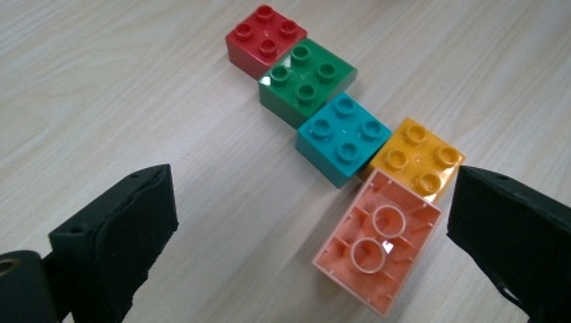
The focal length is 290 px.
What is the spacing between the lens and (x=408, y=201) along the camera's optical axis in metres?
0.120

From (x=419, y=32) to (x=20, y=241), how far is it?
0.239 meters

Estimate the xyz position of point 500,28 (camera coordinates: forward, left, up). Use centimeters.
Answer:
(18.2, -13.5, 8.4)

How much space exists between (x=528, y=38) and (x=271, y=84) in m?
0.166

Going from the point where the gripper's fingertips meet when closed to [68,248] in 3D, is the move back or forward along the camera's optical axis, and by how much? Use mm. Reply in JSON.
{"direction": "back", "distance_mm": 57}

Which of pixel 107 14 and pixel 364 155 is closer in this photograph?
pixel 364 155

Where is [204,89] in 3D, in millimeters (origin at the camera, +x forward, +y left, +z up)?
(163, 45, 40)

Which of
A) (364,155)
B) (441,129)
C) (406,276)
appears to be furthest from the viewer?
(441,129)

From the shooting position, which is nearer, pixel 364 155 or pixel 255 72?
pixel 364 155

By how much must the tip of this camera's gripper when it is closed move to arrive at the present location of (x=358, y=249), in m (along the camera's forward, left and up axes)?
(0.001, -0.019, -0.027)

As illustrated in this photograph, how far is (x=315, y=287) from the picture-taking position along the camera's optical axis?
12.7 centimetres

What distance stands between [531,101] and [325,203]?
133mm

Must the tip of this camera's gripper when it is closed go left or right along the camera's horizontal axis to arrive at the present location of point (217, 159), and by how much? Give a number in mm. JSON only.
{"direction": "left", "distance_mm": 44}

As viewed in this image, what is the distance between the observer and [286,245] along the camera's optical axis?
0.133 metres

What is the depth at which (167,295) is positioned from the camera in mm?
125

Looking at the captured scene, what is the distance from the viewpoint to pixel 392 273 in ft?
0.365

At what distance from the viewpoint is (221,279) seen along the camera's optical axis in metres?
0.128

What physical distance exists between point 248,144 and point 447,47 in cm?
13.5

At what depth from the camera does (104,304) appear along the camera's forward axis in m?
0.060

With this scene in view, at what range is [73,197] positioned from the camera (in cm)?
14.0

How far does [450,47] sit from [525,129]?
0.063 metres

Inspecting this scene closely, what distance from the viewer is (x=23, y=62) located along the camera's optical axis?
0.167 meters

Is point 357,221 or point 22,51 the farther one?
point 22,51

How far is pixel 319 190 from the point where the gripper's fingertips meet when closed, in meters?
0.031

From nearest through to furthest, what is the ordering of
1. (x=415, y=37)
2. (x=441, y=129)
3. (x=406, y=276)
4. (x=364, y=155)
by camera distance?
1. (x=406, y=276)
2. (x=364, y=155)
3. (x=441, y=129)
4. (x=415, y=37)

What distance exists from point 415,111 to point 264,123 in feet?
0.272

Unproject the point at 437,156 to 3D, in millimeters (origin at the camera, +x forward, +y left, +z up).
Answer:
(126, -66, 2)
